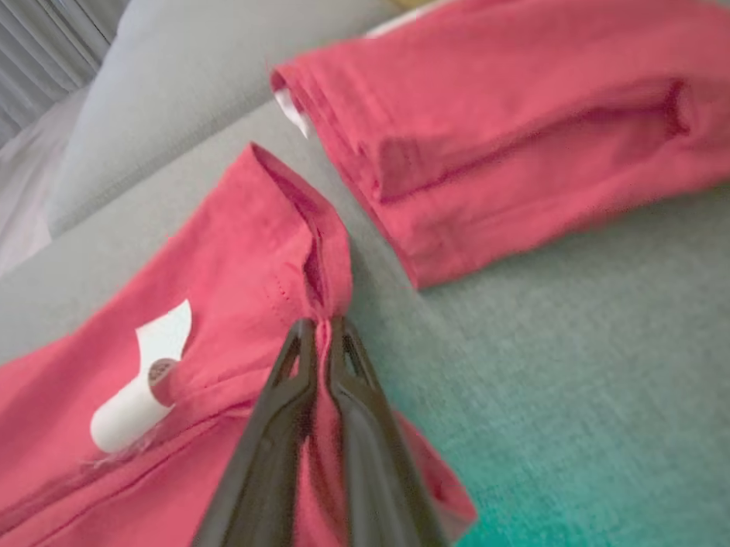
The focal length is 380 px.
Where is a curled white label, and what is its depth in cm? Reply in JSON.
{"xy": [138, 391], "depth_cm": 11.5}
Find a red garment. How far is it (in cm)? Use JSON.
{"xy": [53, 424], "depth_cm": 14.0}
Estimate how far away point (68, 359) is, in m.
0.14
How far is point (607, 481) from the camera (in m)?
0.09
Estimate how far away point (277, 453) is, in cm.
6.6
